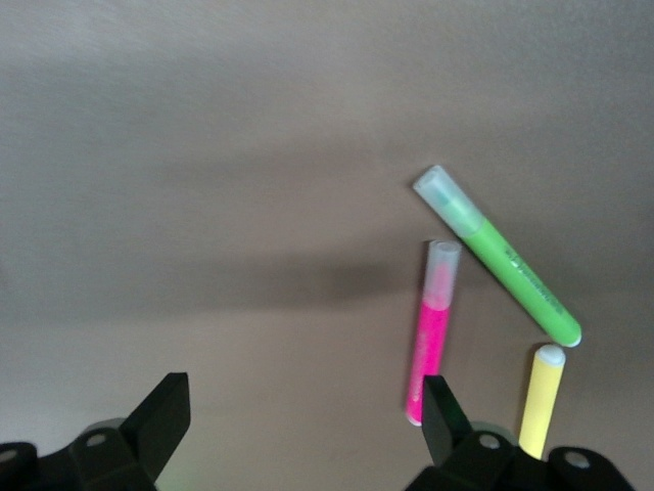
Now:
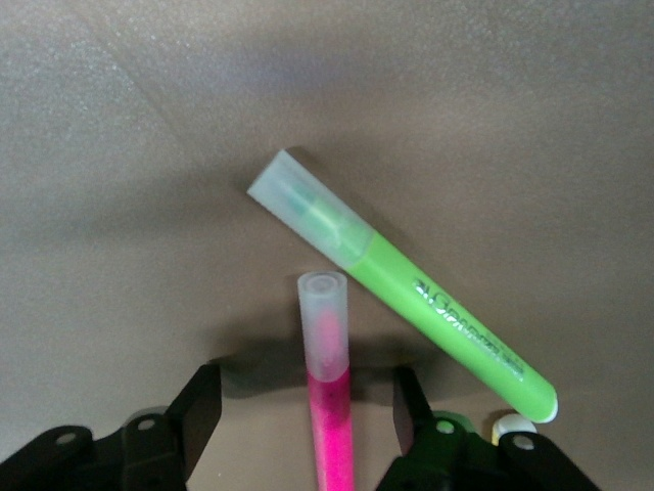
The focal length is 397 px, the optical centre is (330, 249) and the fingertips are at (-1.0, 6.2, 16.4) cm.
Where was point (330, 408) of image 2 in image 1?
[435, 328]
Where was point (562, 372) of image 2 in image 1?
[588, 310]
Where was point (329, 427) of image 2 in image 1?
[431, 341]
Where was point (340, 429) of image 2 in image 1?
[438, 341]
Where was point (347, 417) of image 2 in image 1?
[444, 333]
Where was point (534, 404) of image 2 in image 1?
[566, 334]
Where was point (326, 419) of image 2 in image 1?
[431, 338]
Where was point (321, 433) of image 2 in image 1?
[424, 344]
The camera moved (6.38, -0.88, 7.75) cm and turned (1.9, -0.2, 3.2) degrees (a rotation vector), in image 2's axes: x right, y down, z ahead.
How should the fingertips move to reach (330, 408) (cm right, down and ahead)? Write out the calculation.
Match in image 1: (435, 328)
Lens distortion: small
With the camera's turn undone = (435, 328) rotated by (-1.9, 0.2, -3.2) degrees = (442, 336)
Disparity in x = 442 - 330 = 112 px
Pixels from centre = 442 - 330 = 112 px
Depth = (focal length * move right - pixels from centre * move ahead) / disparity = (397 * 6.38 - 112 * 7.75) / 112 = (2532.86 - 868) / 112 = 1664.86 / 112 = 14.9 cm
Right of the camera = (x - centre x) * depth / focal length = (330 - 330) * 14.9 / 397 = 0.0 cm
Down from the camera = (y - centre y) * depth / focal length = (408 - 249) * 14.9 / 397 = 6.0 cm
From the fingertips = (right, down, depth) - fingertips = (0.0, 6.0, 14.9) - (-1.0, 6.2, 16.4) = (1.0, -0.2, -1.5) cm
Between the fingers? yes
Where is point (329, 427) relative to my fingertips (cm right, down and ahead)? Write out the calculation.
Match in image 1: (431, 341)
Lens distortion: small
With the camera's turn undone = (431, 341) rotated by (-1.9, 0.2, -3.2) degrees = (439, 349)
Disparity in x = 439 - 329 = 110 px
Pixels from centre = 439 - 330 = 109 px
Depth = (focal length * move right - pixels from centre * move ahead) / disparity = (397 * 6.38 - 109 * 7.75) / 110 = (2532.86 - 844.75) / 110 = 1688.11 / 110 = 15.3 cm
Right of the camera = (x - centre x) * depth / focal length = (329 - 330) * 15.3 / 397 = 0.0 cm
Down from the camera = (y - centre y) * depth / focal length = (427 - 249) * 15.3 / 397 = 6.9 cm
From the fingertips = (right, down, depth) - fingertips = (0.0, 6.9, 15.3) - (-1.0, 6.2, 16.4) = (1.0, 0.7, -1.1) cm
Between the fingers? yes
